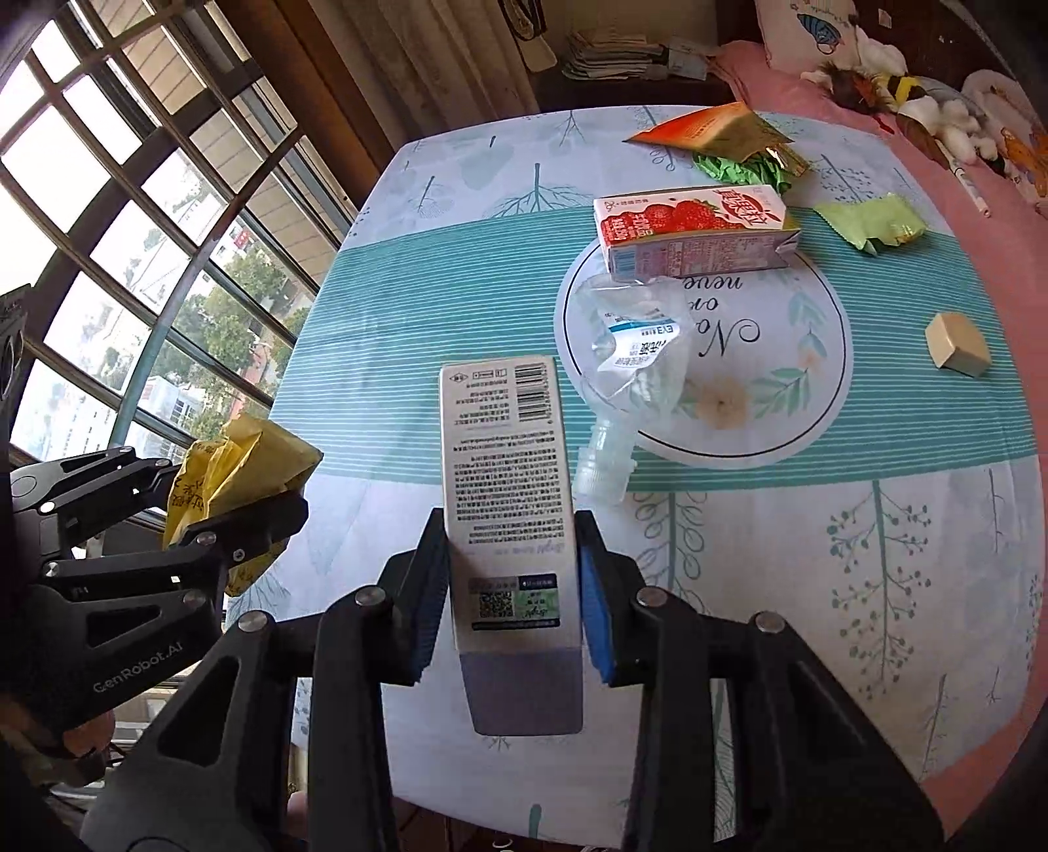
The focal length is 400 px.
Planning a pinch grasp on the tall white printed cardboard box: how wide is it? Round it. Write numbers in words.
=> three centimetres
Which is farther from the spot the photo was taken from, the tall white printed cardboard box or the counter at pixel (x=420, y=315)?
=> the counter
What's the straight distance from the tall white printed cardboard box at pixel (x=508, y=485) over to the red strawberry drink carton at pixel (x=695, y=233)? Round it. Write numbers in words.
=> nineteen centimetres
